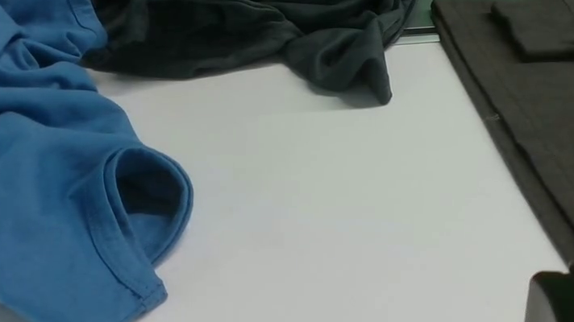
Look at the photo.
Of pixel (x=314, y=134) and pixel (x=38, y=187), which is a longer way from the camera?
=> pixel (x=314, y=134)
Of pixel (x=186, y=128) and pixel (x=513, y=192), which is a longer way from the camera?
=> pixel (x=186, y=128)
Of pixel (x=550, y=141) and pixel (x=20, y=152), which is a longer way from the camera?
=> pixel (x=550, y=141)
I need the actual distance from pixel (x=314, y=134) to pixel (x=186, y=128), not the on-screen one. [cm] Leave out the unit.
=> 7.8
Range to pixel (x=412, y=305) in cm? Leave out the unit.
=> 31.1
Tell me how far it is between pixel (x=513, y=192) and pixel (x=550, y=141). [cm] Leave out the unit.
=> 5.3
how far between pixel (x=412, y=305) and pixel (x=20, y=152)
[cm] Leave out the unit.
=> 19.3
